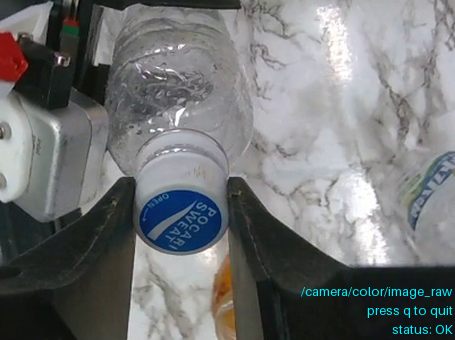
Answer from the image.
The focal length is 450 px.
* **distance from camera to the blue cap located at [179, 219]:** 129 mm
